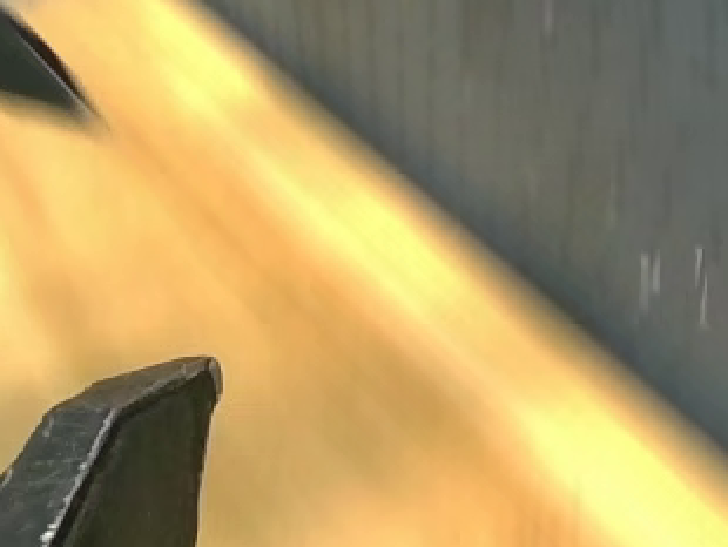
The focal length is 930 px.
**Question:** How far is it from the spot at pixel <182, 294> over to the spot at pixel <442, 179>, in centimeters? Answer in JSON.
**Answer:** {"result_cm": 15}

**Question:** Distance, the spot at pixel <106, 287> to the spot at pixel <193, 390>, in centimeters? Answer in JSON.
**Answer:** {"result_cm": 34}

**Question:** What's the distance from my viewpoint to the spot at pixel <442, 179>, in centimeters? Answer in JSON.
**Answer:** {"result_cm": 48}

**Question:** What's the length of the vector from the spot at pixel <142, 38> to the spot at pixel <95, 461>, in centimeters? Answer in JSON.
**Answer:** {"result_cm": 51}

**Question:** the depth at the spot at pixel <193, 390>, in centimeters? Answer in JSON.
**Answer:** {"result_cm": 10}

